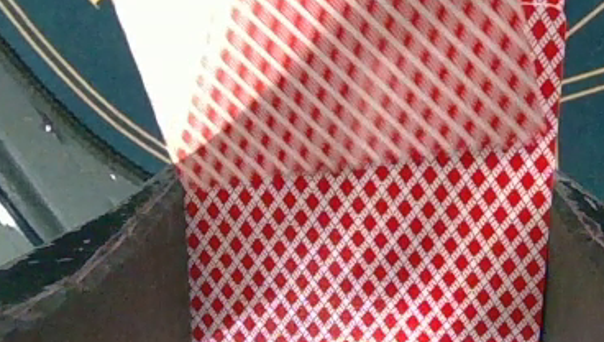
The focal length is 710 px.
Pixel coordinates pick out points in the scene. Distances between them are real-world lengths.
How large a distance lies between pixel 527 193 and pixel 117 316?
0.208 feet

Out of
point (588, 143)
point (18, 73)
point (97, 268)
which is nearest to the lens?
point (97, 268)

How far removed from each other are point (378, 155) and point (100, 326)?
4.8 cm

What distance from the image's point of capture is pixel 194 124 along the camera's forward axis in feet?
0.40

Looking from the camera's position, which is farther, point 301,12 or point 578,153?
point 578,153

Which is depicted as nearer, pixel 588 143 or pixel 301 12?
pixel 301 12

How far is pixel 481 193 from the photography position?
0.371 feet

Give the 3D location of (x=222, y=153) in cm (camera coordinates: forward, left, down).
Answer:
(12.1, 1.3, -0.3)

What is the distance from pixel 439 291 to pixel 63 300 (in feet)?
0.21

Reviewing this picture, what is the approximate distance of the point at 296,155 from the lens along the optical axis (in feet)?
0.39

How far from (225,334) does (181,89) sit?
0.147 ft

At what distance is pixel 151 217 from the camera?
0.363ft

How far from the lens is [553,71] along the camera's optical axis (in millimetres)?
104

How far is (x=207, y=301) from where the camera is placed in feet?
0.43

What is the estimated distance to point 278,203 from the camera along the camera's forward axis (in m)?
0.12

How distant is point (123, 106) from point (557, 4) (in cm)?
25.0

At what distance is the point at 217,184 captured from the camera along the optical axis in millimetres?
123

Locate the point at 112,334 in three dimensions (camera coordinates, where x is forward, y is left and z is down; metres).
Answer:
(0.093, 0.023, 0.020)

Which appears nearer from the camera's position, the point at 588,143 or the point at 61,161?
the point at 588,143

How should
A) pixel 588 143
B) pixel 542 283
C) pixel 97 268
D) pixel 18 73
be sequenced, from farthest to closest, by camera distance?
pixel 18 73
pixel 588 143
pixel 542 283
pixel 97 268

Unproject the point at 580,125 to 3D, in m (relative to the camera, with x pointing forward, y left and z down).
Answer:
(0.295, -0.120, -0.019)

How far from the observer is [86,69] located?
0.32 meters

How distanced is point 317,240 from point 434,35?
0.04 m
